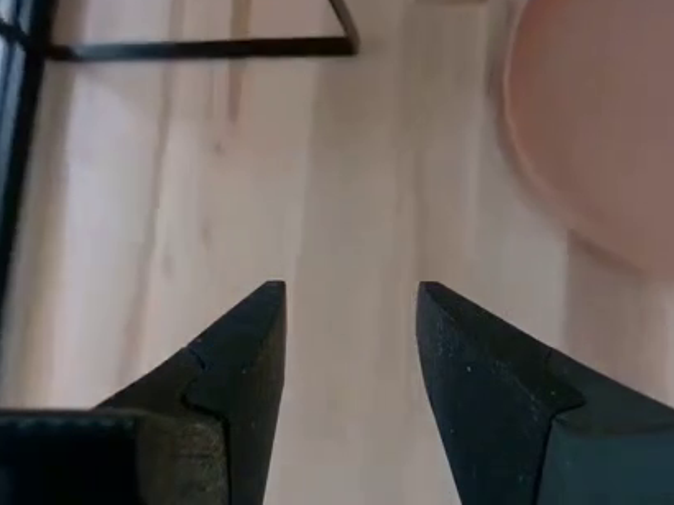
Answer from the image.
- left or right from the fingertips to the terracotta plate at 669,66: Right
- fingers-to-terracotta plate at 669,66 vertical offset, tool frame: Up: 1.4 in
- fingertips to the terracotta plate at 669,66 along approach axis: 6.6 in
